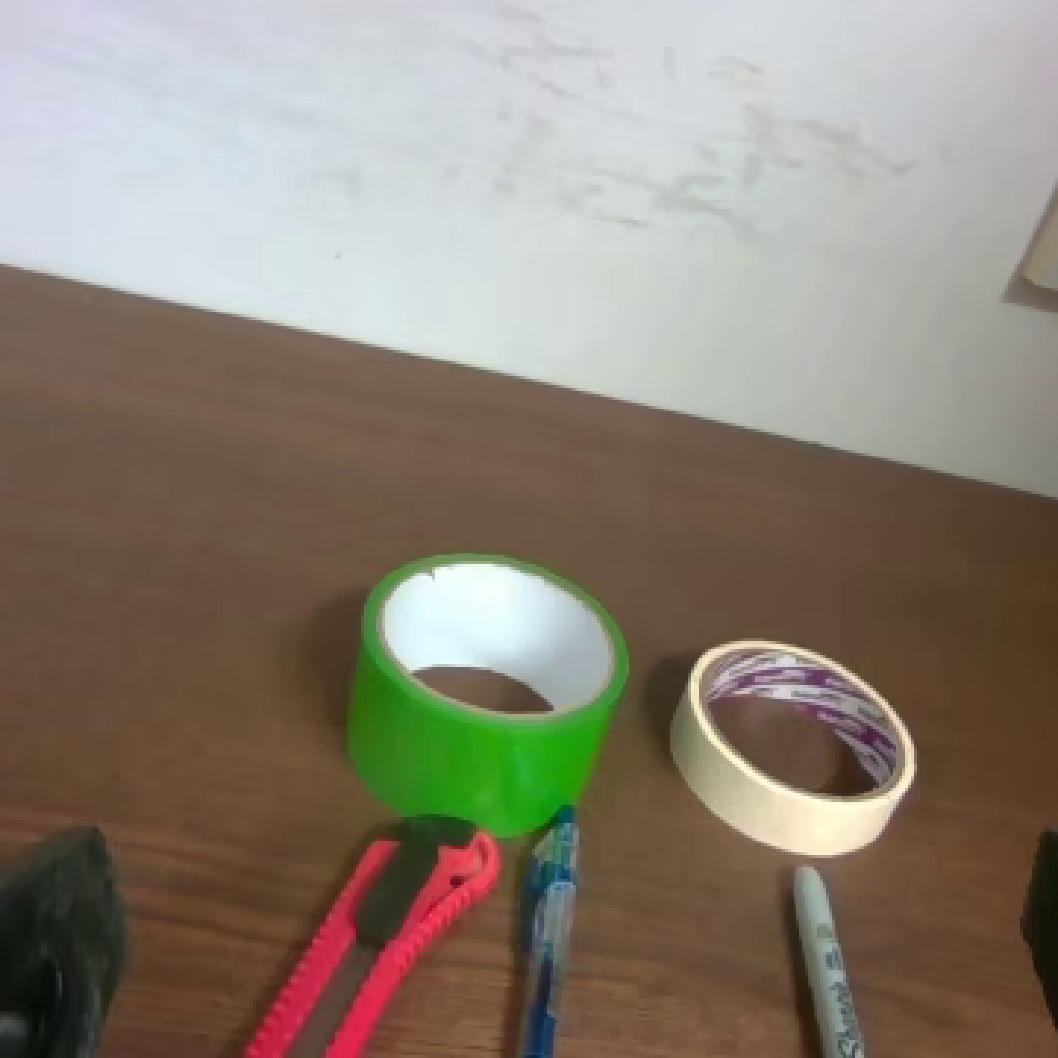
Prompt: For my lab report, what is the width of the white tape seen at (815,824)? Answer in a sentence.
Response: The real width of the white tape seen at (815,824) is roughly 0.085 m.

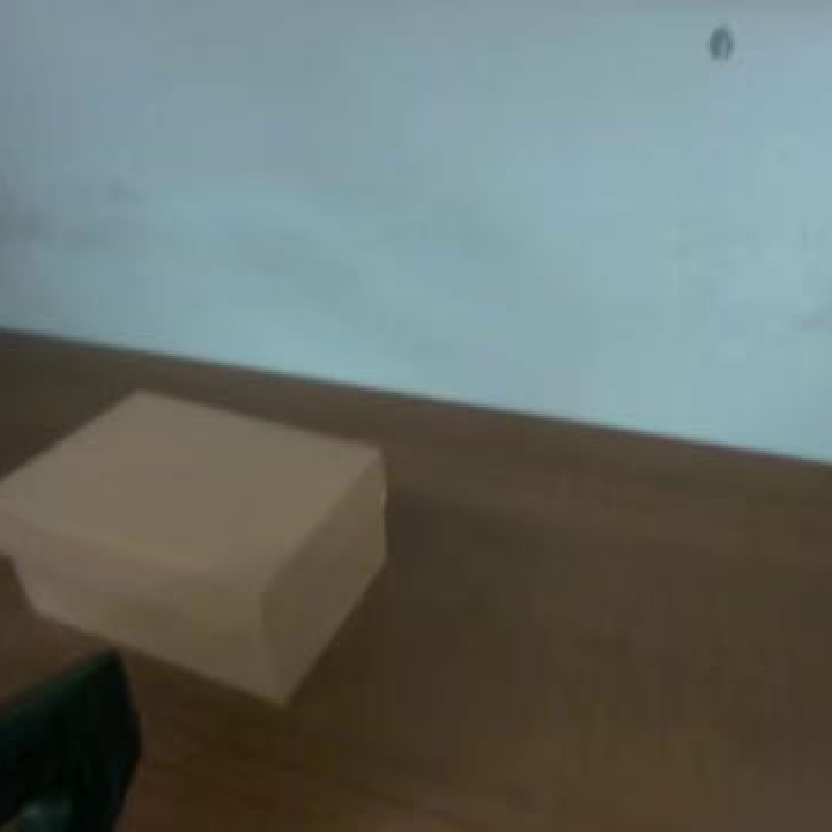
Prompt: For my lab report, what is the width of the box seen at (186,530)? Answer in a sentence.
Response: The real width of the box seen at (186,530) is roughly 0.222 m.

